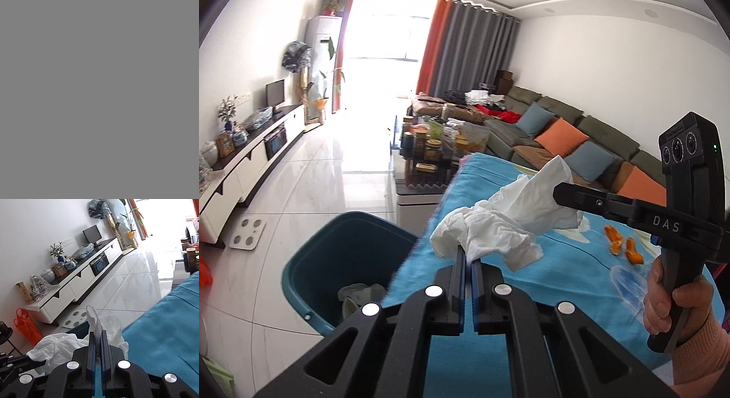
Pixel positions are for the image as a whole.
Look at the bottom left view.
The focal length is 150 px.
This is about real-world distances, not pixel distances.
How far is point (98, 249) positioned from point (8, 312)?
1685 mm

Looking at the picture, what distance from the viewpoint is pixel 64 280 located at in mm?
1781

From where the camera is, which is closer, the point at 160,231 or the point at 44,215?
the point at 44,215

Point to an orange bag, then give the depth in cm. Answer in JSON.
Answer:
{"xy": [26, 325], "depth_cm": 143.3}

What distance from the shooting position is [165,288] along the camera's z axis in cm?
157.1

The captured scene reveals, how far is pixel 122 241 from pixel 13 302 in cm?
244.1

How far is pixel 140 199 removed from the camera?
3.38 m

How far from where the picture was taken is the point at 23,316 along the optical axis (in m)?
1.52

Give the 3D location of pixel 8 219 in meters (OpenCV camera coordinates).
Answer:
(-1.158, -1.009, 1.468)

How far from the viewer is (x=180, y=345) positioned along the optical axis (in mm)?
199

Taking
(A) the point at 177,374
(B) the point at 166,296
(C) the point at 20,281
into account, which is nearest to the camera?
(A) the point at 177,374

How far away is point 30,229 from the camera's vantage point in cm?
172.9

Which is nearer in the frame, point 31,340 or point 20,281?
point 31,340

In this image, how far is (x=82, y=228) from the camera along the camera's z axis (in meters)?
2.51

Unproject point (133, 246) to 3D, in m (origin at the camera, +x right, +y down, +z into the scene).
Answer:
(0.740, -1.109, 3.047)

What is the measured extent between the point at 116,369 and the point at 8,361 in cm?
15.7

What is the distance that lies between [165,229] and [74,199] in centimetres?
234.3

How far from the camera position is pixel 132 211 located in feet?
9.65
